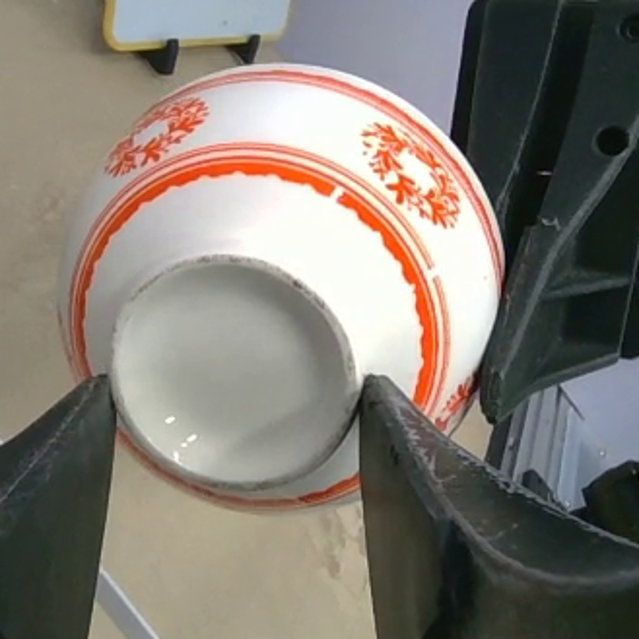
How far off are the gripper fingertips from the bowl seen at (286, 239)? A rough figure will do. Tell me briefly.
0.03m in a straight line.

